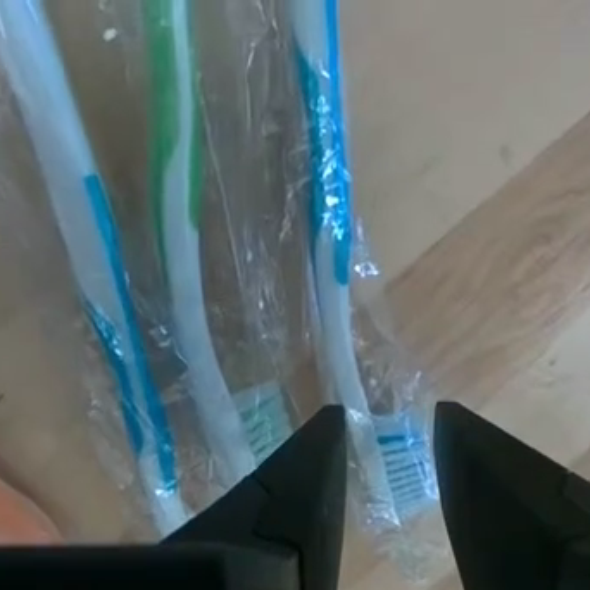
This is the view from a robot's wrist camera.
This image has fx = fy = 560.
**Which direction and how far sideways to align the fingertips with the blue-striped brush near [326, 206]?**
I'd say 1.3 centimetres to the left.

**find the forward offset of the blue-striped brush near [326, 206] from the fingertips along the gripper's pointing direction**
Estimated 1.0 centimetres.

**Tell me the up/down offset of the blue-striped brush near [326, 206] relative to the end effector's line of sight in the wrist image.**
Target offset 3.9 centimetres up.

